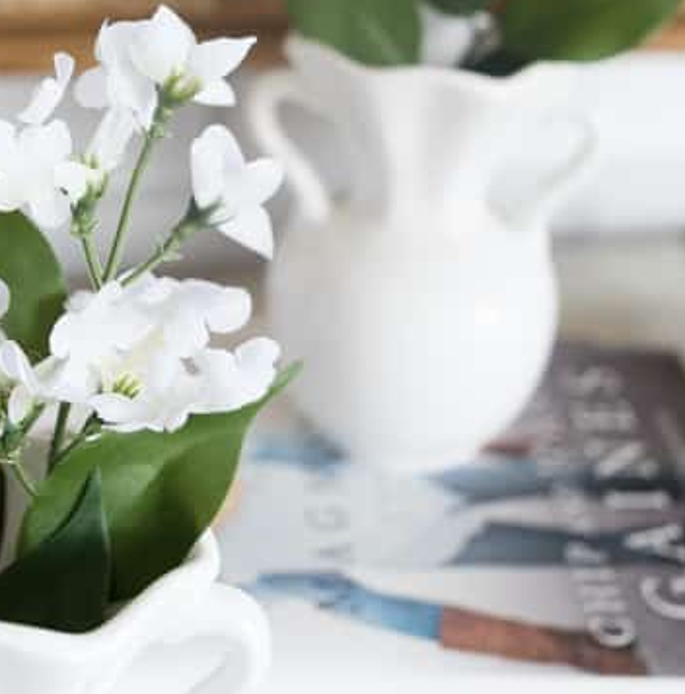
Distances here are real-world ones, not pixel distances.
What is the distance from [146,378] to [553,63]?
0.31m

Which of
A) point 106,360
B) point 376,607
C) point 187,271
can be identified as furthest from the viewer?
point 187,271

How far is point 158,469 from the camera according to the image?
448 millimetres

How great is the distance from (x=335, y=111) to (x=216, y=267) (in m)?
0.25

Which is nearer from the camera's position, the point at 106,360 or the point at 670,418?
the point at 106,360

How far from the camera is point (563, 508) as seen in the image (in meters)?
0.68

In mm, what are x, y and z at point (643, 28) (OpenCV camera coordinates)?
(102, -108, 672)

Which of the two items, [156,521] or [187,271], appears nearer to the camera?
[156,521]

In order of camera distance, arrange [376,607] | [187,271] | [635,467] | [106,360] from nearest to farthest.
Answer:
[106,360] → [376,607] → [635,467] → [187,271]

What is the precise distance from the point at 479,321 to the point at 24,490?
0.25 m

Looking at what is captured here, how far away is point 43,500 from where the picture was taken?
438 millimetres

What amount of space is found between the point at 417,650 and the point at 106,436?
0.57 feet

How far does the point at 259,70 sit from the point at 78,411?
0.43 metres

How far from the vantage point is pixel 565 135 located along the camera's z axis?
93cm

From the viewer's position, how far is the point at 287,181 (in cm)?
79

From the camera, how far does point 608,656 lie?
58 centimetres

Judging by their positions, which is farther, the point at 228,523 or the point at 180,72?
the point at 228,523

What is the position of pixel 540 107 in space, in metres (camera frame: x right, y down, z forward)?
(0.07, -0.08, 0.67)

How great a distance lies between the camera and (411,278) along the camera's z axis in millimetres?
676

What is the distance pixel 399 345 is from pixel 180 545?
234 millimetres

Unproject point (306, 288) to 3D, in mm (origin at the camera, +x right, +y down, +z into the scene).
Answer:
(-12, -20, 687)

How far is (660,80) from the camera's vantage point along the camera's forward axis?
0.97 meters

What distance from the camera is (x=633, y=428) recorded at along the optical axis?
0.74 meters
